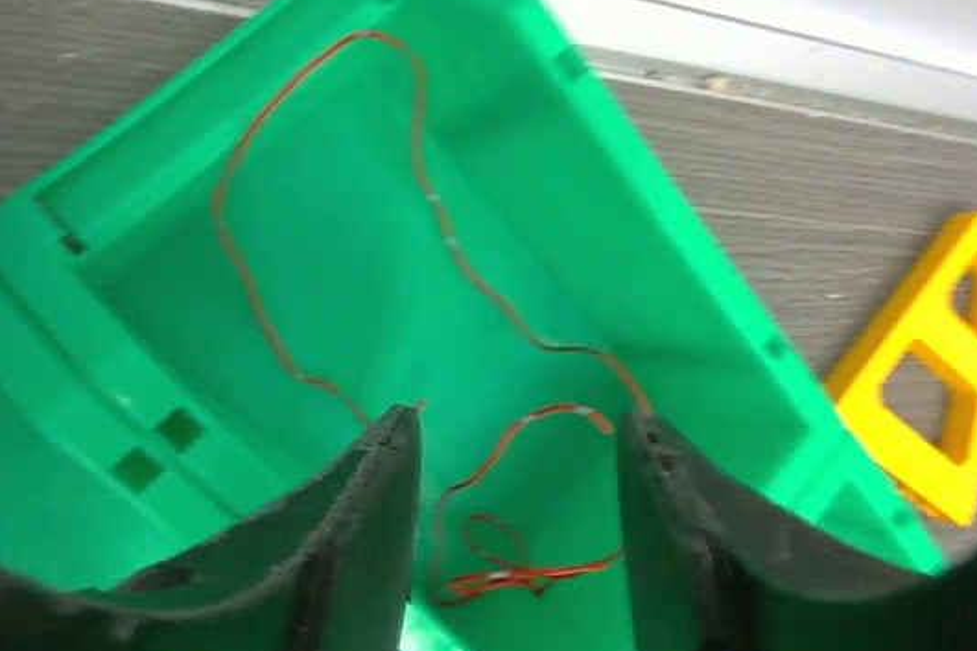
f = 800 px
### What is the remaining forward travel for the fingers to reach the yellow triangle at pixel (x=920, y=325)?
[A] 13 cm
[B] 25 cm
[A]

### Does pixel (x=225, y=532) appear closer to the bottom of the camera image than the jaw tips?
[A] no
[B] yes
[B]

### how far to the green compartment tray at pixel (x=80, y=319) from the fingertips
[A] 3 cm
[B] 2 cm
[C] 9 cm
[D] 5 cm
[C]

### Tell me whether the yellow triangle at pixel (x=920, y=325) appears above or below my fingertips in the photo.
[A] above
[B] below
[A]

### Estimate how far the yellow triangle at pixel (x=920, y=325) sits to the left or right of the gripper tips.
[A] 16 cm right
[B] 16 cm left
[A]

